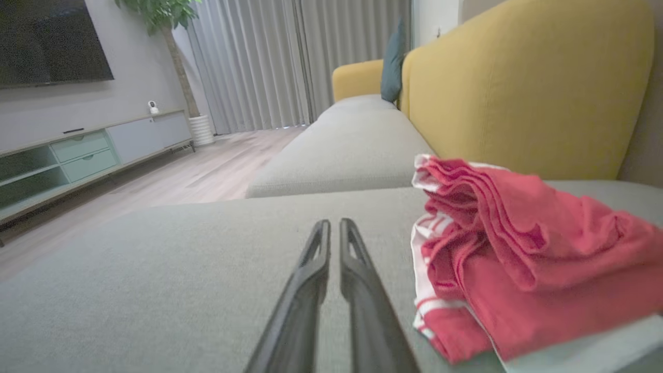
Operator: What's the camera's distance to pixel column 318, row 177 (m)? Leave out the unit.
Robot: 0.674
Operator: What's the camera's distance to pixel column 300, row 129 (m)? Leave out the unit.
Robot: 3.527
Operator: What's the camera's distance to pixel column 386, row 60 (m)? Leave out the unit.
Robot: 1.796
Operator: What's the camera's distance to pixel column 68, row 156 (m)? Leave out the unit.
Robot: 1.742
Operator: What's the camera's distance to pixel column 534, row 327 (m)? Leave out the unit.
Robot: 0.158
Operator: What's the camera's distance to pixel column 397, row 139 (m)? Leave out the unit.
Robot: 0.840
